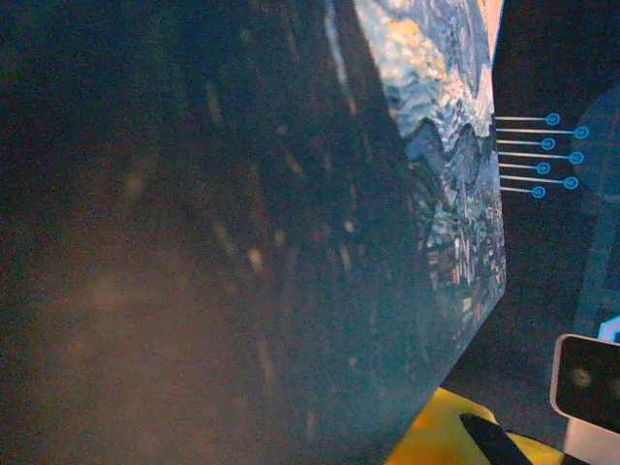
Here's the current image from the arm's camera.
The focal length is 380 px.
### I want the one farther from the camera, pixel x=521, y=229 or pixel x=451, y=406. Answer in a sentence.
Of pixel x=521, y=229 and pixel x=451, y=406, the one sitting further away is pixel x=521, y=229.

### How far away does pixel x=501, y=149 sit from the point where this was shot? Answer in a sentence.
As far as I can tell, pixel x=501, y=149 is 60.1 cm from the camera.

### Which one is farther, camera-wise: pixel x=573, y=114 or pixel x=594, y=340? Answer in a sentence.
Between pixel x=573, y=114 and pixel x=594, y=340, the greater distance from the camera belongs to pixel x=573, y=114.

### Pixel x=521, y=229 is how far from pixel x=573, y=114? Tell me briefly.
The distance from pixel x=573, y=114 to pixel x=521, y=229 is 18.1 cm.

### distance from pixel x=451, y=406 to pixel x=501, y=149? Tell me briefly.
As the crow flies, pixel x=451, y=406 to pixel x=501, y=149 is 62.7 cm.

